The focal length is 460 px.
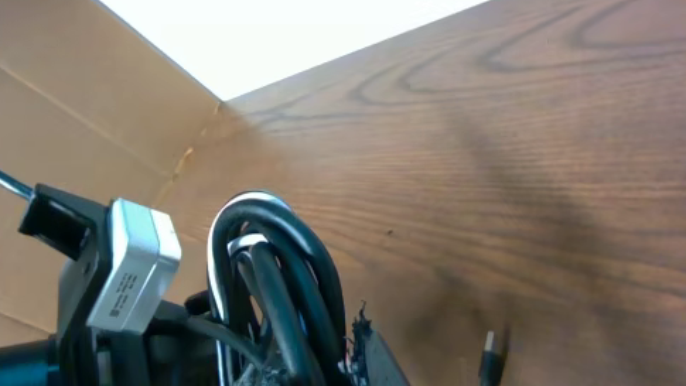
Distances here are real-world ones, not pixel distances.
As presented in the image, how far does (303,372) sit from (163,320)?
0.15m

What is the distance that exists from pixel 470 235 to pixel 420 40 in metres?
0.32

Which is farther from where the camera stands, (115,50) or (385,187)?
(115,50)

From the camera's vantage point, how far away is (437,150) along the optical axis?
0.45 meters

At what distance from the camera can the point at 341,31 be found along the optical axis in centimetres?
69.3

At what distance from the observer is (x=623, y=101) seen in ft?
1.13

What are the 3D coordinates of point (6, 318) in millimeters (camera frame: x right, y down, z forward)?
(-609, 228, 781)

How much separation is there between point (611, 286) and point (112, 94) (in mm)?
905

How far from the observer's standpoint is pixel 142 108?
0.93 meters

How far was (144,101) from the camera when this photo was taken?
3.054ft

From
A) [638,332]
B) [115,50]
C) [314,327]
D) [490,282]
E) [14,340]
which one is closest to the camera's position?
[314,327]

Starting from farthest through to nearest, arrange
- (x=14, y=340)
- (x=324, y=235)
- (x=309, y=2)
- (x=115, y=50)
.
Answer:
(x=115, y=50) → (x=14, y=340) → (x=309, y=2) → (x=324, y=235)

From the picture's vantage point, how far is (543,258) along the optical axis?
0.32 m

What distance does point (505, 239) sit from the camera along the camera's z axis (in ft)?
1.13

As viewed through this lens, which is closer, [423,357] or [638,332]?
[638,332]

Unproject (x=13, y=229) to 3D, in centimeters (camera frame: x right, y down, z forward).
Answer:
(-59.3, 6.6, 78.4)

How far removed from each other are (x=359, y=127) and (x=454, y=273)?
0.27m

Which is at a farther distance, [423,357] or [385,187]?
[385,187]

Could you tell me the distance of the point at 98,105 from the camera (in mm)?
874

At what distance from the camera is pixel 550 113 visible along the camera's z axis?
1.256 feet

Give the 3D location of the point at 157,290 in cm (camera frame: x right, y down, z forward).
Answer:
(-7.1, 3.8, 17.1)

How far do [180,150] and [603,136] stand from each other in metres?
0.84

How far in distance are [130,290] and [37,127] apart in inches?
32.14
